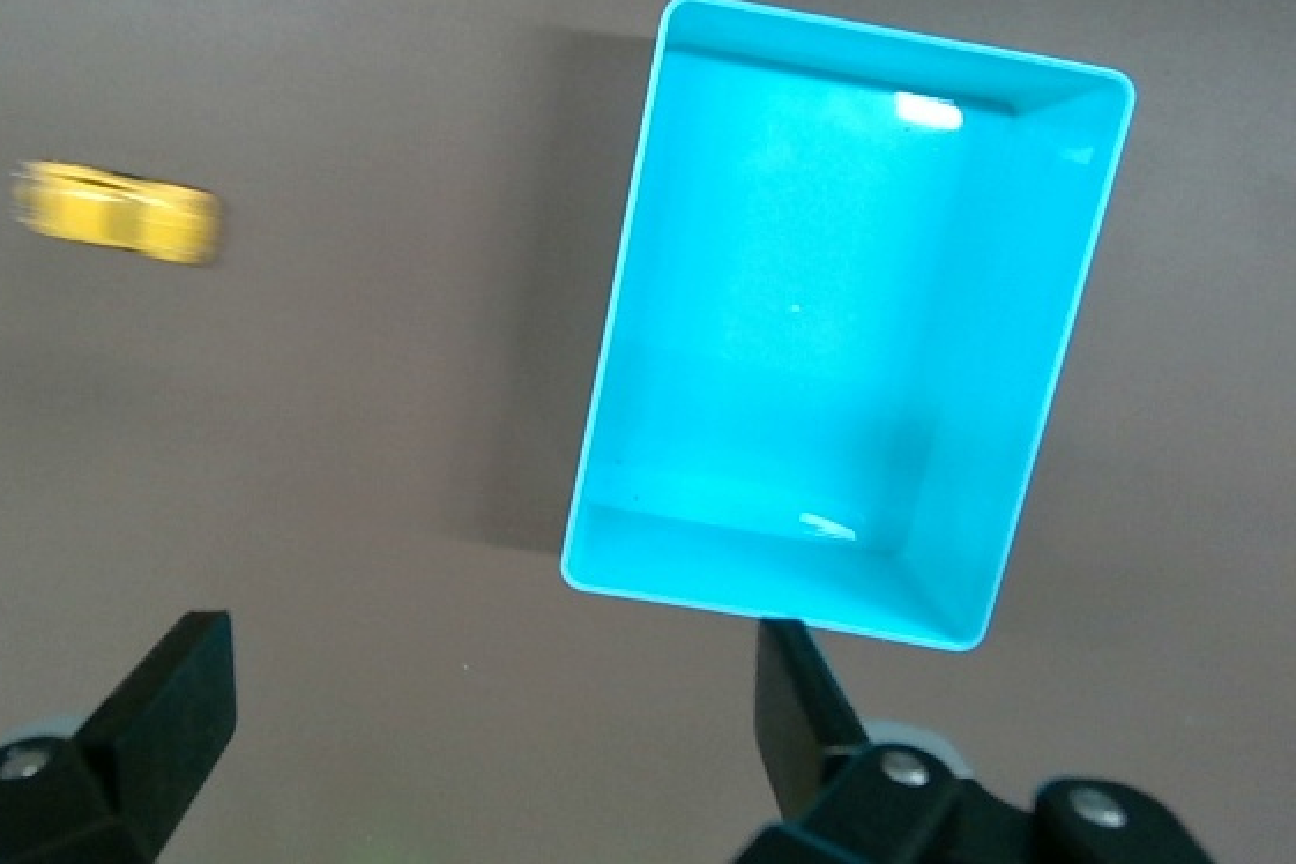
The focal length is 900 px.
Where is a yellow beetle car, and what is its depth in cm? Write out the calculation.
Pixel: (169, 222)
Edges: (13, 191), (217, 232)
Apparent size = sqrt((217 - 13)**2 + (232 - 191)**2) = 208 px
Physical size ~ 13.2 cm
Distance from the camera = focal length * physical size / apparent size = 900 * 13.2 / 208 = 57.1 cm
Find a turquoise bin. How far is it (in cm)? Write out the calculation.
Pixel: (867, 206)
Edges: (612, 286), (1059, 368)
Apparent size = sqrt((1059 - 612)**2 + (368 - 286)**2) = 454 px
Physical size ~ 25.4 cm
Distance from the camera = focal length * physical size / apparent size = 900 * 25.4 / 454 = 50.4 cm
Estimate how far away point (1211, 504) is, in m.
0.585
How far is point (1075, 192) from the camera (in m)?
0.473
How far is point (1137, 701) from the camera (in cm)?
61.0
